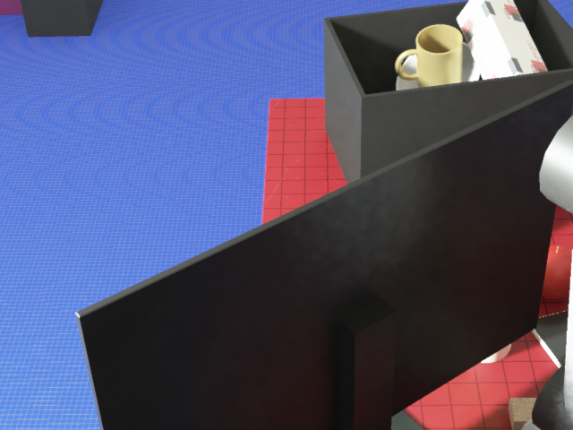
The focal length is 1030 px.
Prompt: Checking: how far is the mug at (435, 63) from my camera right now in m?
Response: 1.64

Prompt: Which is nearer in depth, point (393, 424) or the box at (499, 39)?
Response: point (393, 424)

Prompt: I wonder if point (421, 146) is further away from the camera than point (22, 329). Write 1 for yes and 0 for no.
Response: 0

Prompt: Need to know how much deeper point (68, 48) is than point (477, 154). In m, please.
Response: 2.95

Prompt: what's the real distance the mug at (435, 63) to the box at (499, 39)
In m, please.
Response: 0.11

